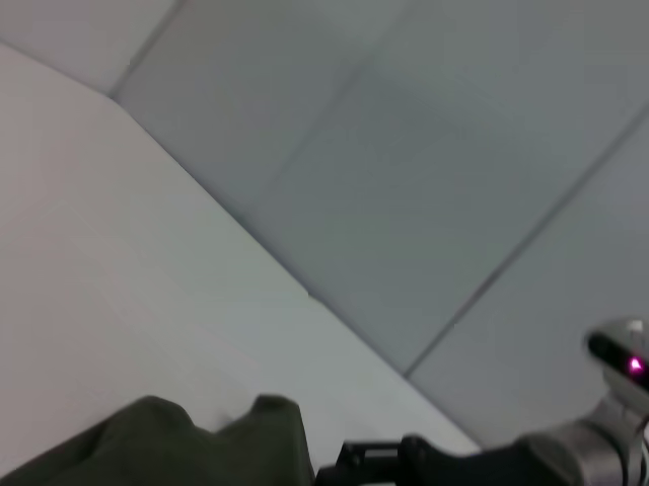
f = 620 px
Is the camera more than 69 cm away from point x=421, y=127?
yes

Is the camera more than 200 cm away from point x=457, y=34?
no

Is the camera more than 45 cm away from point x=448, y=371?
yes

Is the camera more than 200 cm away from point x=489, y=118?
no

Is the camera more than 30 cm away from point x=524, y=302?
yes

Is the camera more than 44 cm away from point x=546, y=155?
yes

